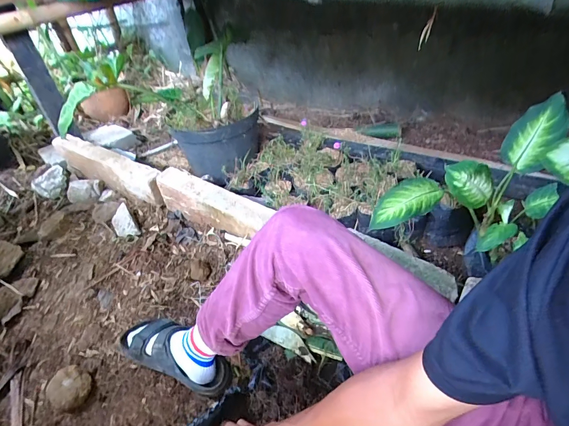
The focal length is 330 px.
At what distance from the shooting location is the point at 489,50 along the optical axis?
105.1 centimetres

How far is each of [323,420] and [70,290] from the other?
2.883 ft

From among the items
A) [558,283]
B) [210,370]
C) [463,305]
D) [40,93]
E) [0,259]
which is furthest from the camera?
[40,93]

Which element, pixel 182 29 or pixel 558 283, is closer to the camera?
pixel 558 283

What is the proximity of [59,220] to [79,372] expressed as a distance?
26.22 inches

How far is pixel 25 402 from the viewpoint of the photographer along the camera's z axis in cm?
74.4

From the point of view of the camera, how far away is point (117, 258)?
40.80 inches

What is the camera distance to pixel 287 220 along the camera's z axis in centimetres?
41.5

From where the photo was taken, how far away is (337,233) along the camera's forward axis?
1.347 ft

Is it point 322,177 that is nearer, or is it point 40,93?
point 322,177

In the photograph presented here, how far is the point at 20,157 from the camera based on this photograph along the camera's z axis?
1.51m

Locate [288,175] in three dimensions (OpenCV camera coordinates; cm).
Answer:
(1.6, -14.0, 122.3)

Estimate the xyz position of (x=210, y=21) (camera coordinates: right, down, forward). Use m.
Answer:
(-0.384, -0.996, 1.716)

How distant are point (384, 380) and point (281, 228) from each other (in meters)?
0.21

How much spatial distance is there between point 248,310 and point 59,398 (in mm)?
521

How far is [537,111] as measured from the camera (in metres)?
0.56

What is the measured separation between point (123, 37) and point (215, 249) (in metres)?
1.94

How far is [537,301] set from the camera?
229 millimetres

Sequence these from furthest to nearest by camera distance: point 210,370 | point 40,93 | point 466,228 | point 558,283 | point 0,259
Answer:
point 40,93 > point 0,259 > point 466,228 > point 210,370 > point 558,283

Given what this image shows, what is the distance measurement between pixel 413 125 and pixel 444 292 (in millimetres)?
1007

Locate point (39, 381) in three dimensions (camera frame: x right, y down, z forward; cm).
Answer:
(-57.9, 39.9, 78.0)

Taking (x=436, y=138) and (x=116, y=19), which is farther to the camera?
(x=116, y=19)

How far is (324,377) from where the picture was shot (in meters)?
0.69
